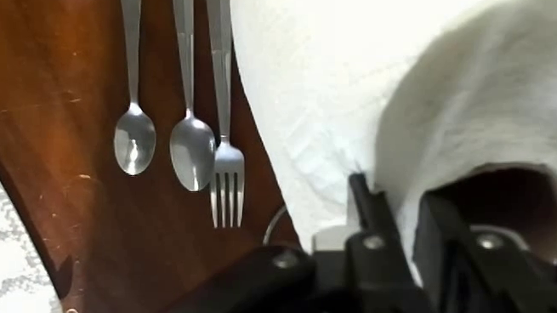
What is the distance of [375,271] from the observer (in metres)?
0.116

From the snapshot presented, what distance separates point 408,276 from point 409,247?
5.7 centimetres

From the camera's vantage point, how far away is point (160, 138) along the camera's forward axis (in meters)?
0.466

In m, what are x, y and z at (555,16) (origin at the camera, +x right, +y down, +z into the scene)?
(0.059, -0.030, 0.131)

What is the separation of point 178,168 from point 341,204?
311mm

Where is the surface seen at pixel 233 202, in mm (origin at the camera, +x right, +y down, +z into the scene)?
(-35, 36, 489)

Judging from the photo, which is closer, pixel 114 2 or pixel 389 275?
pixel 389 275

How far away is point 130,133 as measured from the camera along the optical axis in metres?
0.452

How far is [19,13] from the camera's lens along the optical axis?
1.395ft

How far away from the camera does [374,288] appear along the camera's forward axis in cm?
10.4

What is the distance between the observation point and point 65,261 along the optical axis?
19.96 inches

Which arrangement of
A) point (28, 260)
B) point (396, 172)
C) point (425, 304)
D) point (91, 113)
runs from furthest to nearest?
point (28, 260) → point (91, 113) → point (396, 172) → point (425, 304)

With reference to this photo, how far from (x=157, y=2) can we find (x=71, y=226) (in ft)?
0.629

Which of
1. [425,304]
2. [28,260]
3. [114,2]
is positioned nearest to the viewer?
[425,304]

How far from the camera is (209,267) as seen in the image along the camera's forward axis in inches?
20.35

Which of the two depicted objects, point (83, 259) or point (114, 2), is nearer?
point (114, 2)

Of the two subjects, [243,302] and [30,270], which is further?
[30,270]

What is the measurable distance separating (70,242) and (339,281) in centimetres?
41.9

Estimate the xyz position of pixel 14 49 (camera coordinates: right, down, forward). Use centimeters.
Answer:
(-18.3, -7.4, 43.5)

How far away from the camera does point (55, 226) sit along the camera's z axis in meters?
0.493

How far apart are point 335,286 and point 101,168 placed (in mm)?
382

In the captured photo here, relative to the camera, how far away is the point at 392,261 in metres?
0.120

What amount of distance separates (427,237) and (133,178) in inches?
14.21
